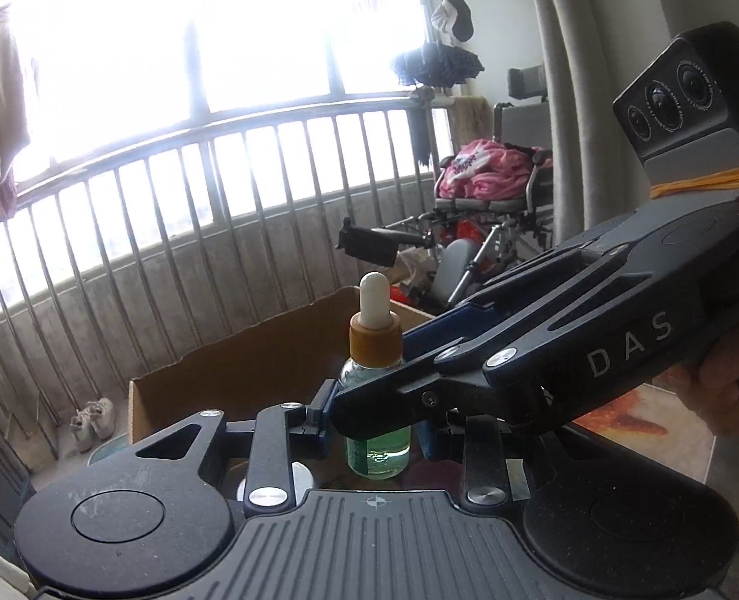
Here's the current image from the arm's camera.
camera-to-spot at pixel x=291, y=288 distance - 1.67m
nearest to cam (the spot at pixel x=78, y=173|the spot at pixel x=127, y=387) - The spot at pixel x=78, y=173
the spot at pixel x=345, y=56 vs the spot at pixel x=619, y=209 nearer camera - The spot at pixel x=619, y=209
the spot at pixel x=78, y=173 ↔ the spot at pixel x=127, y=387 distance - 0.93m
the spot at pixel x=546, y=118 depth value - 1.26m
